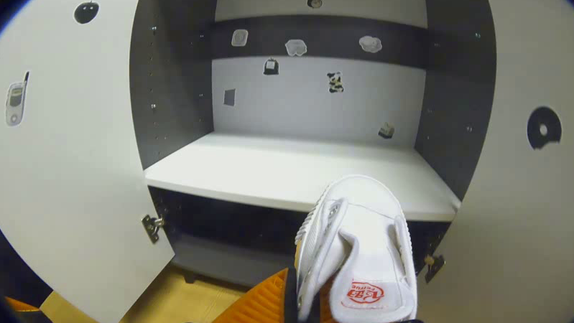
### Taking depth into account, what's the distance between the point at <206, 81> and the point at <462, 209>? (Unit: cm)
55.8

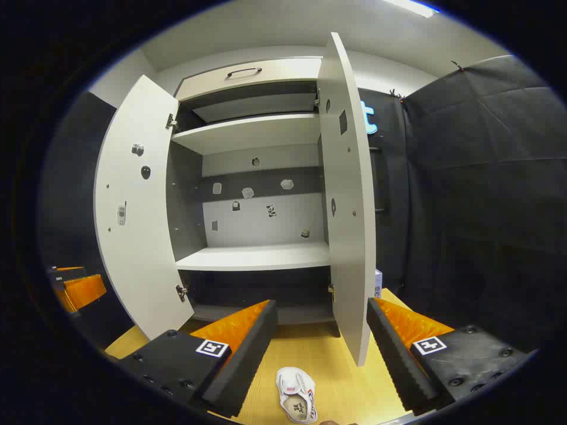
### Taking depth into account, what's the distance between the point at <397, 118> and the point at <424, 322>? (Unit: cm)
128.2

